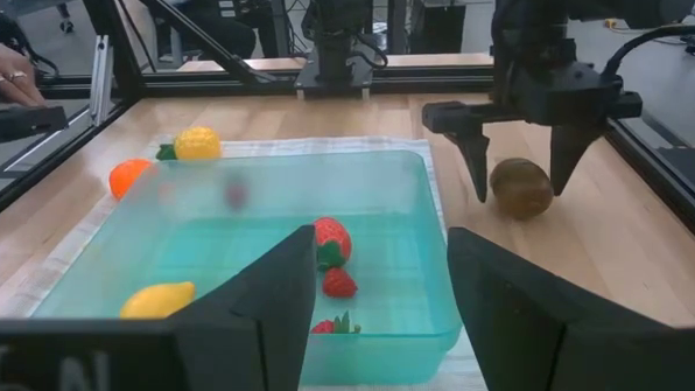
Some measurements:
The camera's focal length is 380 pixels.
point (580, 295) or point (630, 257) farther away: Point (630, 257).
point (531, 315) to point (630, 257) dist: 0.338m.
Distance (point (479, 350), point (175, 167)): 0.338m.
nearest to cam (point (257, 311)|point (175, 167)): Point (257, 311).
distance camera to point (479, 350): 0.087m.
